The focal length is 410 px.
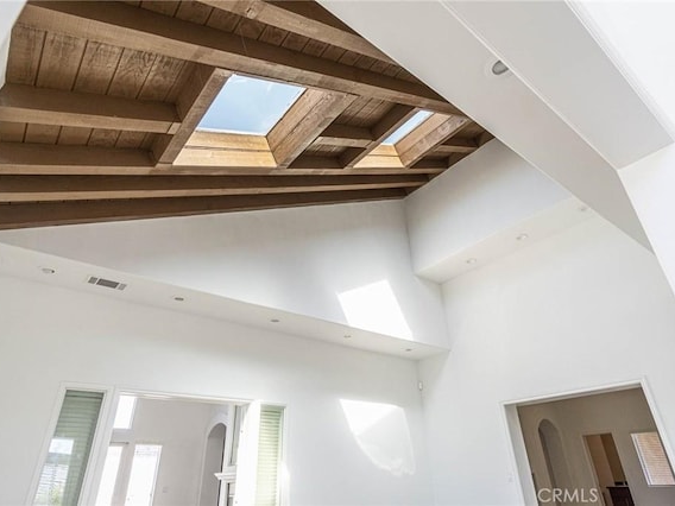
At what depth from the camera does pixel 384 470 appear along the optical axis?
5792 millimetres

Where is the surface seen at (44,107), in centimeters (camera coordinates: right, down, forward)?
(-168, -83, 240)

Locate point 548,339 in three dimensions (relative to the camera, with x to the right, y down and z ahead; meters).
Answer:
(2.76, 1.13, 5.38)

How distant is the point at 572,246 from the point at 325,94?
4056mm

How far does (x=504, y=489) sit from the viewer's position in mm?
5344

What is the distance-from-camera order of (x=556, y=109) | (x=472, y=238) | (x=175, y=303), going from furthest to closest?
(x=472, y=238) > (x=175, y=303) > (x=556, y=109)

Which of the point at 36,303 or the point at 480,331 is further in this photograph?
the point at 480,331

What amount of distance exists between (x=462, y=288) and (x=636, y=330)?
2442 millimetres

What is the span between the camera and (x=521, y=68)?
1436 mm

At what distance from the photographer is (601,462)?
874 centimetres

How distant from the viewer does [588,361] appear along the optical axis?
4.95 meters

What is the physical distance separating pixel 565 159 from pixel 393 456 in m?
5.14

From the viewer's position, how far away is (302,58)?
9.03 ft

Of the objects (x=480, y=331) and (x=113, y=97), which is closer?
(x=113, y=97)

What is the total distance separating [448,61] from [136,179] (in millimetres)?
2978

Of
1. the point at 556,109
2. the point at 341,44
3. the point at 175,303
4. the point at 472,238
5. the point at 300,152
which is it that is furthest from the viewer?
the point at 472,238

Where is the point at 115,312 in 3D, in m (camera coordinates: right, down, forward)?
(-2.43, 0.66, 4.59)

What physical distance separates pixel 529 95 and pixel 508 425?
16.4 feet

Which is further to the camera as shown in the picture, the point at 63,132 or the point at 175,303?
the point at 175,303

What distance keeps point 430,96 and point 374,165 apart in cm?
139

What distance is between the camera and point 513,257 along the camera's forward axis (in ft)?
19.9

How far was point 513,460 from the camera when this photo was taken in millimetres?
5338

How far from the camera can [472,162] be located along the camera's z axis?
20.1 feet
